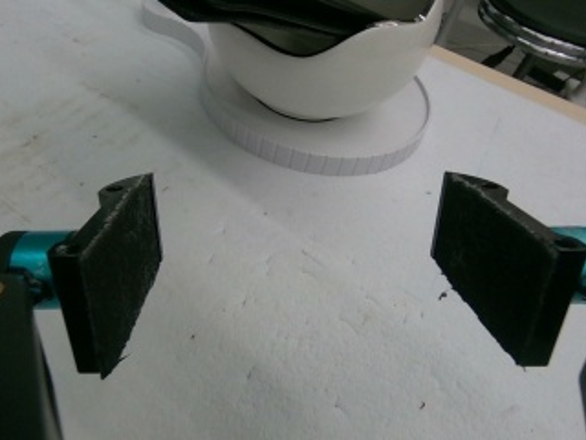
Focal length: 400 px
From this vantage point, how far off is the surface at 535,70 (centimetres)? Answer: 171.0 centimetres
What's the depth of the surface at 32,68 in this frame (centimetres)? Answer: 25.9 centimetres
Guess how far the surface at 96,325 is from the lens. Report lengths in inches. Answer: 3.0 inches
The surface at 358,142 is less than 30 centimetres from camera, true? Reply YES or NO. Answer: YES
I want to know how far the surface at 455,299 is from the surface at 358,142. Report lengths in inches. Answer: 4.3 inches
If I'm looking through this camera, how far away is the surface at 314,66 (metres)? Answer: 0.201 metres
